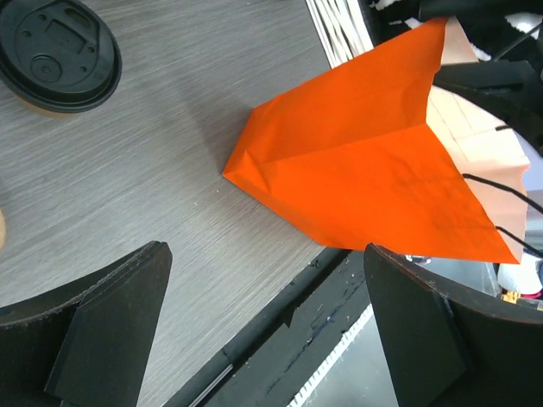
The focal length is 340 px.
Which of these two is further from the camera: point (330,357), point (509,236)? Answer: Point (330,357) lies farther out.
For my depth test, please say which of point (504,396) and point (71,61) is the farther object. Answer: That's point (71,61).
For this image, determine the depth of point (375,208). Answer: Close to 34.0 cm.
